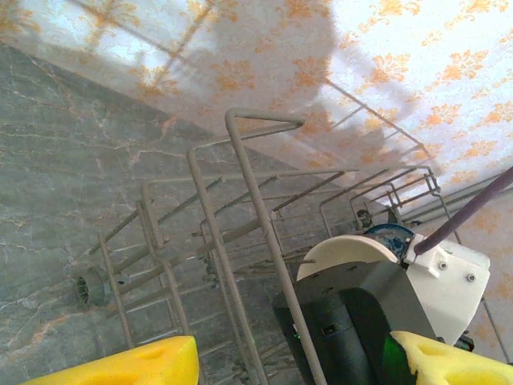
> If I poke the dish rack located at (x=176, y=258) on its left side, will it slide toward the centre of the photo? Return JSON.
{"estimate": "yes"}
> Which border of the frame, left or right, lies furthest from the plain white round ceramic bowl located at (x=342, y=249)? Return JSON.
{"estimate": "left"}
